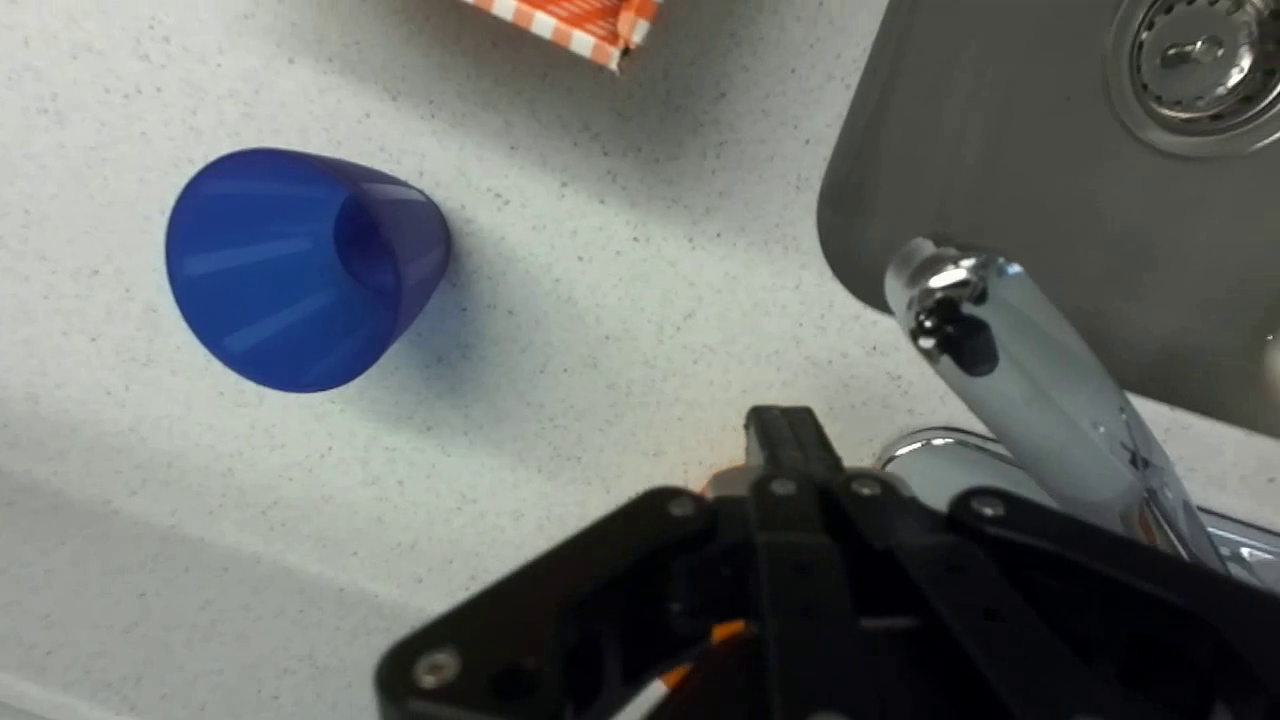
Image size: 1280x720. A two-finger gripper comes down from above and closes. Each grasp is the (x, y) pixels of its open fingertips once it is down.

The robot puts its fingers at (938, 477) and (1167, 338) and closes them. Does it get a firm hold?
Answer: Yes

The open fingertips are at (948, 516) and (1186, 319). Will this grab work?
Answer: Yes

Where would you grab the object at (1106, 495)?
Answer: [[968, 476], [1140, 349]]

